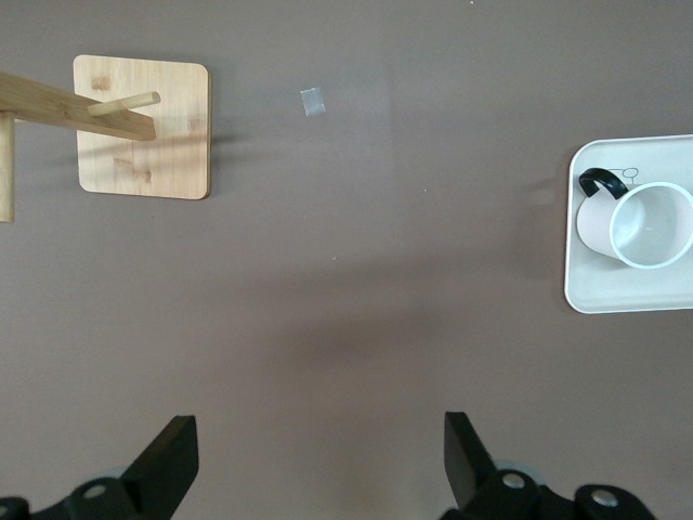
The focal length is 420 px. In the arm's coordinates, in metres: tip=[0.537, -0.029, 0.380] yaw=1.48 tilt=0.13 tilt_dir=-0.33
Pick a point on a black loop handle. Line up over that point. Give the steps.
Black loop handle: at (596, 176)
Where the gripper would land: (350, 249)
Gap right in the picture: about 0.276 m
Gap up in the picture: about 0.087 m
Picture right, in the arm's axes = (cos(yaw), sin(yaw)) = (cos(1.48), sin(1.48)) = (0.091, 0.996)
Picture up, in the arm's axes = (-sin(yaw), cos(yaw)) = (-0.996, 0.091)
Move = gap right * picture right + gap up * picture up = 0.276 * (0.091, 0.996) + 0.087 * (-0.996, 0.091) = (-0.062, 0.283) m
Target = tip + move = (0.537, -0.029) + (-0.062, 0.283) = (0.475, 0.254) m
Distance to move = sqrt((-0.062)^2 + 0.283^2) = 0.290 m
Lined up before the move (within 0.02 m)? 0.290 >= 0.02, so no
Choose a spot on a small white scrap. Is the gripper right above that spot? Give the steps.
Small white scrap: at (314, 105)
Where the gripper would land: (350, 249)
Gap right in the picture: about -0.040 m
Gap up in the picture: about 0.177 m
Picture right, in the arm's axes = (cos(yaw), sin(yaw)) = (cos(1.48), sin(1.48)) = (0.091, 0.996)
Picture up, in the arm's axes = (-sin(yaw), cos(yaw)) = (-0.996, 0.091)
Move = gap right * picture right + gap up * picture up = -0.040 * (0.091, 0.996) + 0.177 * (-0.996, 0.091) = (-0.180, -0.024) m
Target = tip + move = (0.537, -0.029) + (-0.180, -0.024) = (0.357, -0.053) m
Distance to move = sqrt((-0.180)^2 + (-0.024)^2) = 0.182 m
Lined up (within 0.02 m)? 0.182 >= 0.02, so no
